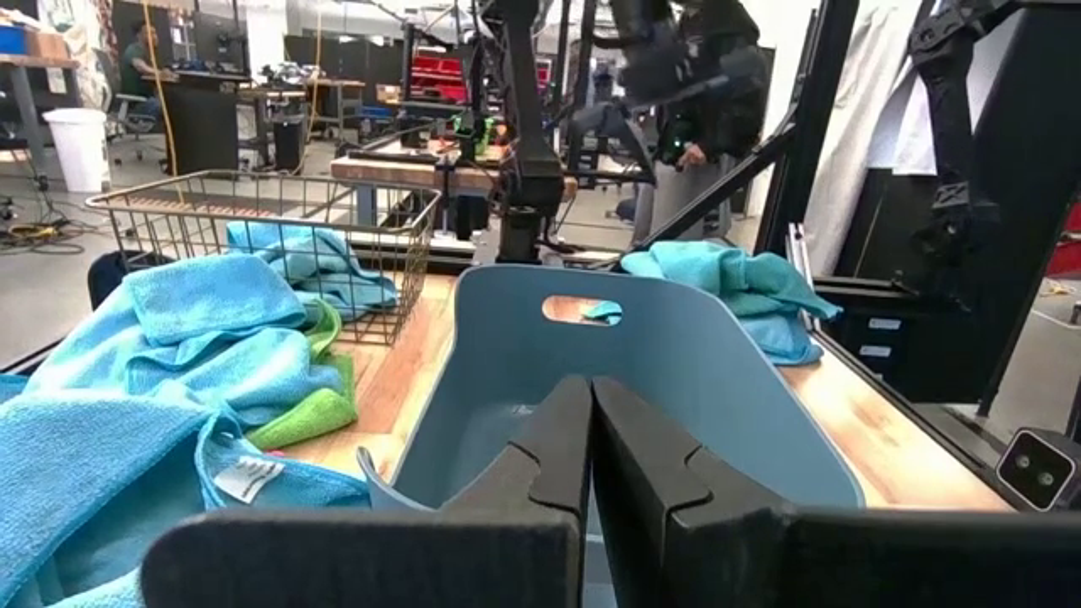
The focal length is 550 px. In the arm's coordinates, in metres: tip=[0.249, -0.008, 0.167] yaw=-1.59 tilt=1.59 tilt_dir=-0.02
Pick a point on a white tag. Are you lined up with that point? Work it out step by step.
White tag: pixel (242, 480)
Spot straight below the gripper: below the picture
Gap right in the picture: about -0.154 m
Gap up in the picture: about 0.133 m
Picture right, in the arm's axes = (cos(yaw), sin(yaw)) = (cos(-1.59), sin(-1.59)) = (-0.019, -1.000)
Picture up, in the arm's axes = (-sin(yaw), cos(yaw)) = (1.000, -0.019)
Move = gap right * picture right + gap up * picture up = -0.154 * (-0.019, -1.000) + 0.133 * (1.000, -0.019) = (0.136, 0.151) m
Goal = tip + move = (0.249, -0.008) + (0.136, 0.151) = (0.385, 0.143) m
Length of the move = sqrt(0.136^2 + 0.151^2) = 0.203 m
Lined up (within 0.02 m)? 0.203 >= 0.02, so no
